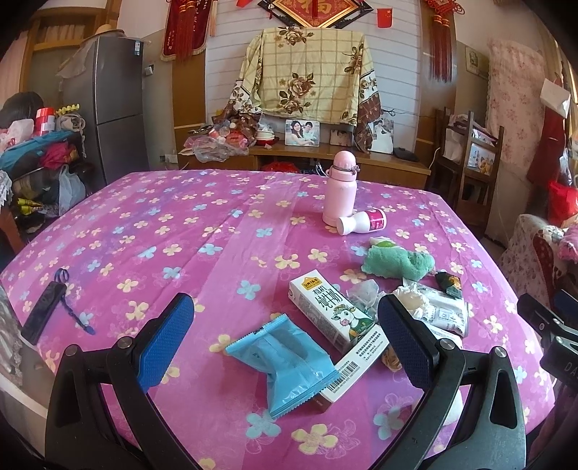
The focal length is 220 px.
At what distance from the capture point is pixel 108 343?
0.22 meters

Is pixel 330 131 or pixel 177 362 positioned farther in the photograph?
pixel 330 131

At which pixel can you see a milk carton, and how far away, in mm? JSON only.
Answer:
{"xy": [329, 307], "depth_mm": 261}

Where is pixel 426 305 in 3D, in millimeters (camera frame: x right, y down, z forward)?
(183, 90, 238)

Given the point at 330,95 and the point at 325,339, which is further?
the point at 330,95

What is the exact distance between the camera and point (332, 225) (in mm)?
497

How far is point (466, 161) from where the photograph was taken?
1.06 m

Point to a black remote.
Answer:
[42,313]

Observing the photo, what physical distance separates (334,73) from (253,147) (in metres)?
0.81

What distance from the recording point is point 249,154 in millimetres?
1421

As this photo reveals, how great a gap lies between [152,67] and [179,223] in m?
2.03

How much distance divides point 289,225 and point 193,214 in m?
0.25

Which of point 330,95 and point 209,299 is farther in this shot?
point 330,95

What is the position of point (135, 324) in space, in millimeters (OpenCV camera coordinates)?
(-223, 131, 254)

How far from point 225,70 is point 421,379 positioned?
2.00 metres

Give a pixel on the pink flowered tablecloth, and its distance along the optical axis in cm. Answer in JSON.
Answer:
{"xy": [181, 224], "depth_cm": 49.6}

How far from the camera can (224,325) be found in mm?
276

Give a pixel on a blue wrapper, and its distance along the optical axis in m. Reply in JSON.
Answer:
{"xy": [285, 365], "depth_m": 0.180}

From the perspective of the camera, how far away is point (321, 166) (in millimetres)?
1516

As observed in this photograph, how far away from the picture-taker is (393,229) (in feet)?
1.65

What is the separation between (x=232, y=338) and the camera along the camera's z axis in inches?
10.24
